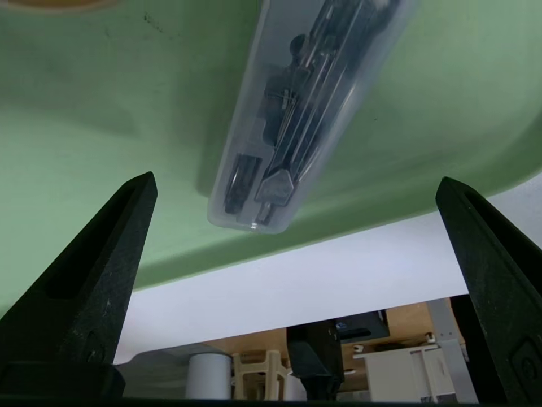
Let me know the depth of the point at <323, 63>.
The estimated depth of the point at <323, 63> from the camera is 0.100 meters.

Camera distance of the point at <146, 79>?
Looking through the camera, the point at <146, 79> is about 0.117 meters away.

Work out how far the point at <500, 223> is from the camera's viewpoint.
Measured from the camera, the point at <500, 223> is 0.093 meters away.

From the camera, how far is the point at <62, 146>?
The distance from the camera to the point at <62, 146> is 0.140 meters.

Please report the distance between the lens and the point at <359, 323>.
The distance from the camera to the point at <359, 323> is 0.513 meters.

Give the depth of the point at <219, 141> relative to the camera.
The point at <219, 141> has a depth from the camera of 0.139 meters.

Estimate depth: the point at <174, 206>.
Seen from the camera, the point at <174, 206> lies at a depth of 0.170 meters.

